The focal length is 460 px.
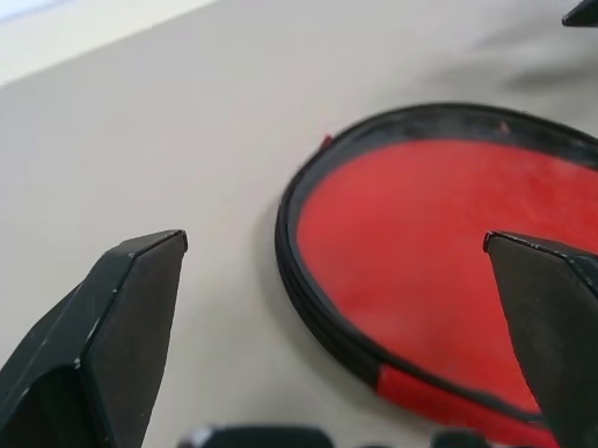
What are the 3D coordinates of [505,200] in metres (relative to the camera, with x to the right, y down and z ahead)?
(0.101, -0.011, 0.223)

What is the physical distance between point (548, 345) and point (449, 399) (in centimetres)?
7.8

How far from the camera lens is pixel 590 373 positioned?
69 mm

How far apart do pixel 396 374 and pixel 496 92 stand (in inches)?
9.82

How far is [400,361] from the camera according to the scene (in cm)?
15.4

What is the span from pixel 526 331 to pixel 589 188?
0.172 metres

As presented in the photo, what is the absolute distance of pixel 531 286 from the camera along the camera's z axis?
0.086 meters

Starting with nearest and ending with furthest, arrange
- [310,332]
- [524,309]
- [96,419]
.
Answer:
[96,419] → [524,309] → [310,332]

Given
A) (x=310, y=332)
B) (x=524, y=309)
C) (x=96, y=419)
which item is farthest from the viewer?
(x=310, y=332)

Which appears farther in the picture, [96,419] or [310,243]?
[310,243]

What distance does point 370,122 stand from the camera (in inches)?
10.34

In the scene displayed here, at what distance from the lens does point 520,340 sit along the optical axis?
0.090 m

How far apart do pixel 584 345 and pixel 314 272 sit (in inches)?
5.03

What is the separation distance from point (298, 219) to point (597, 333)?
159 mm

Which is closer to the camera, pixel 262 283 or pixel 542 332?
pixel 542 332

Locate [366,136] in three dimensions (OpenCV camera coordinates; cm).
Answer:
(3.8, -5.0, 26.0)

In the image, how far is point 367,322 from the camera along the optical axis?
0.560 ft

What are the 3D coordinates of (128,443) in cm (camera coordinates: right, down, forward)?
(-2.6, 3.3, 7.0)

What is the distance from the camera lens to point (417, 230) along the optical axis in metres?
0.212

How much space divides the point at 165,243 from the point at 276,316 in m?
0.125

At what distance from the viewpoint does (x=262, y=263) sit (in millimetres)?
233

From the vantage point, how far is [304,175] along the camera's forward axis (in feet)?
0.783

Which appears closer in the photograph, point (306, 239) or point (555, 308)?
point (555, 308)
